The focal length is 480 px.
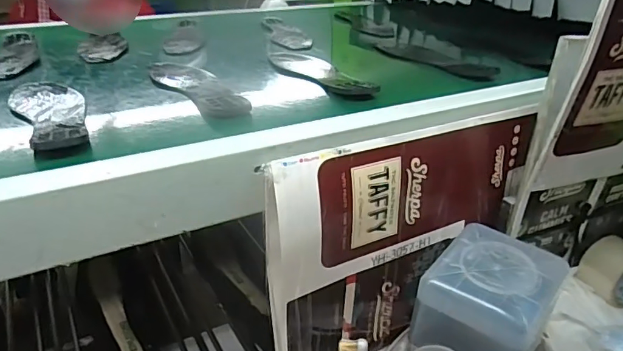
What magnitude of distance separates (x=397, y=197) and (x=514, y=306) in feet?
0.590

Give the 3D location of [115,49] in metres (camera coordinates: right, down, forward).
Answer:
(-0.357, -0.229, 0.860)

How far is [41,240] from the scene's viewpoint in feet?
1.364

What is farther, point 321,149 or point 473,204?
point 473,204

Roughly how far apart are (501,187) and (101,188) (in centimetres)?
55.0

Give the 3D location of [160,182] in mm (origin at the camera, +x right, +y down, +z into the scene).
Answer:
(-148, 7, 460)

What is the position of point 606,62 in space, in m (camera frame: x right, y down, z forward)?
(0.346, -0.132, 0.572)

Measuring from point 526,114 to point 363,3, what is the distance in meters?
0.957

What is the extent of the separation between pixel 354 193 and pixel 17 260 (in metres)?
0.348

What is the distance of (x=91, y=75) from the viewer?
73.6 centimetres

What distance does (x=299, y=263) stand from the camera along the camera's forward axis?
0.547 m

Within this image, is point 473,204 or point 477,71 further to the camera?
point 477,71

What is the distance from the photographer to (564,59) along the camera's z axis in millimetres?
605

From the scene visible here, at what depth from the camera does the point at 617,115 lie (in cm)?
64.3

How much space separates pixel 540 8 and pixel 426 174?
0.611 meters

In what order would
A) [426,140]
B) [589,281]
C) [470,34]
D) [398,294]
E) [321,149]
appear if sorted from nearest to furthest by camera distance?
[321,149], [426,140], [398,294], [589,281], [470,34]

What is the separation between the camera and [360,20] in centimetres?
151.4

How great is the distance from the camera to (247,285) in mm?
784

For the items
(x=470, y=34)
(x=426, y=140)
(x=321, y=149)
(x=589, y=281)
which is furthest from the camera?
(x=470, y=34)

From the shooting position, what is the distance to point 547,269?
22.75 inches

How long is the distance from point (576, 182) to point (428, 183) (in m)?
0.243

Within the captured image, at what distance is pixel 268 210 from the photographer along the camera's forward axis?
0.523m
